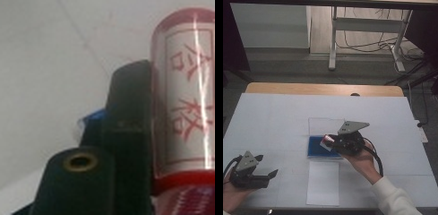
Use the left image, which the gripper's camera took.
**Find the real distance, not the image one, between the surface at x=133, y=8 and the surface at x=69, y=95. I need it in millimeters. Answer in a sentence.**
The vector from the surface at x=133, y=8 to the surface at x=69, y=95 has a length of 77 millimeters.

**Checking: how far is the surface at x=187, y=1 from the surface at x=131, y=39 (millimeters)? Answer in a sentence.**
Taking depth into account, the surface at x=187, y=1 and the surface at x=131, y=39 are 50 millimeters apart.

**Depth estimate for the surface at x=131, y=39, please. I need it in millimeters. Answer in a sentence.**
In camera coordinates, the surface at x=131, y=39 has a depth of 258 millimeters.

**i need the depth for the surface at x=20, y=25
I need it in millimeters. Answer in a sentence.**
Along the camera's viewing axis, the surface at x=20, y=25 is 276 millimeters out.

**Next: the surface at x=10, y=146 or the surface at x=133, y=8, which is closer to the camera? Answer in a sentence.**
Checking the surface at x=10, y=146 against the surface at x=133, y=8, the one with less depth is the surface at x=10, y=146.

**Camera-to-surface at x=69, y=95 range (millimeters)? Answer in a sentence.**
The depth of the surface at x=69, y=95 is 240 millimeters.

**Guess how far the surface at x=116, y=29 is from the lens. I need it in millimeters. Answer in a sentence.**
From where the picture was taken, the surface at x=116, y=29 is about 265 millimeters away.

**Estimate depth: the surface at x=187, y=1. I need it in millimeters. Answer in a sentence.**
The camera sees the surface at x=187, y=1 at a depth of 272 millimeters.

